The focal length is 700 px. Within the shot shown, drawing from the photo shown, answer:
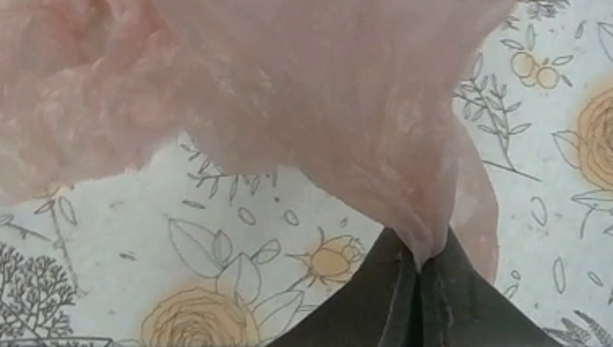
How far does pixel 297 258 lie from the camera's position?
0.826 ft

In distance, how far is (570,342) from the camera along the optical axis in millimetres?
245

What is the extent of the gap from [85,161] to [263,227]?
6.4 cm

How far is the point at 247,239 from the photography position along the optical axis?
0.25 m

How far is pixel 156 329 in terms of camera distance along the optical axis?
25.4 cm

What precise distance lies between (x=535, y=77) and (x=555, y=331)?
0.09 m

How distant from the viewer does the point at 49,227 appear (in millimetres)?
257

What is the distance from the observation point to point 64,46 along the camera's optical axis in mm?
243

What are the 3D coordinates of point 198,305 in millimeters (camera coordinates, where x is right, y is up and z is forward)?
(-36, -45, 253)

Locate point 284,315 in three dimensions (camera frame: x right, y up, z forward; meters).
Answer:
(-0.006, -0.049, 0.251)

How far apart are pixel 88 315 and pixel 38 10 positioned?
103 millimetres

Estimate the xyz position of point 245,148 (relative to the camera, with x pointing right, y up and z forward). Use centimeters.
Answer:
(-2.0, 0.9, 24.7)

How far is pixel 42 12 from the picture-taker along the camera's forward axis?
0.24m

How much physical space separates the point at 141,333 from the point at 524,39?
17.1 cm

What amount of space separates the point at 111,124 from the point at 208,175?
0.04 m

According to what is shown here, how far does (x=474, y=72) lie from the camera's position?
248 millimetres

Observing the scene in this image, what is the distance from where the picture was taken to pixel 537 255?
0.25 metres

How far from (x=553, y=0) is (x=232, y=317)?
163 mm
